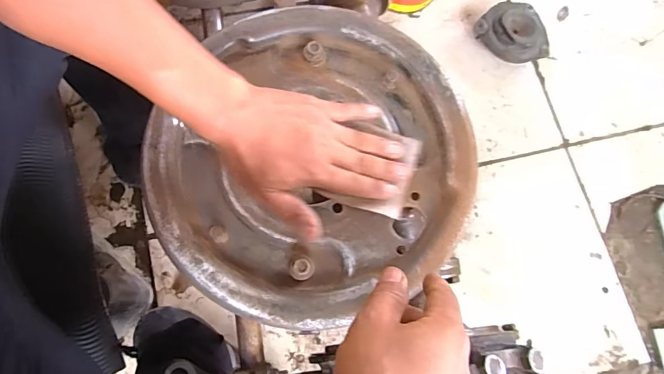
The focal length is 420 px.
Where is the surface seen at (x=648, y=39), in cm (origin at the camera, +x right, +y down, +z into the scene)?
(62.7, -29.7, 90.2)

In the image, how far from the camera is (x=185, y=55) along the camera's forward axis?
29.4cm

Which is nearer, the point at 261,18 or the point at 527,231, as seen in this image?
the point at 261,18

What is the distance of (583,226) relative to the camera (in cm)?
80.3

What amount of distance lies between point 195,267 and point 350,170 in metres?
0.158

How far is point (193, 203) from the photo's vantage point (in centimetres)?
37.9

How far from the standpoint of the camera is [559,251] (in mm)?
789

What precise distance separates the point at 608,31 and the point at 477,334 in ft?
2.672

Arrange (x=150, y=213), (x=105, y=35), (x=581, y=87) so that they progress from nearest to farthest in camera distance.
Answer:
(x=105, y=35), (x=150, y=213), (x=581, y=87)

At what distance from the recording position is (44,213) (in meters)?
0.466

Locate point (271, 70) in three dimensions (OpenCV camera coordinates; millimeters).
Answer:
(-61, -117, 413)

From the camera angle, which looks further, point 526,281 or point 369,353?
point 526,281

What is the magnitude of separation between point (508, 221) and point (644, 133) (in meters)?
0.327

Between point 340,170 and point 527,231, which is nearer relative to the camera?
point 340,170

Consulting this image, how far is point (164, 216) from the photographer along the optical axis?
0.357m

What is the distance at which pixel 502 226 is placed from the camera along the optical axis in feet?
2.579

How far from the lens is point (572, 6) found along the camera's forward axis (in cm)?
90.2

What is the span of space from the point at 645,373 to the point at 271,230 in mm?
739

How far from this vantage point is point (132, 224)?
68.6 cm

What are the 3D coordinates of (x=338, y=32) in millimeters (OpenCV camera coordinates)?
(5, -152, 415)

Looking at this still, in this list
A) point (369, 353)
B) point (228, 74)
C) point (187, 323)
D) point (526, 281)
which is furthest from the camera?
point (526, 281)

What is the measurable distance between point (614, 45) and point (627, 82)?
0.265 feet

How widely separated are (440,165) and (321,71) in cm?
14.5
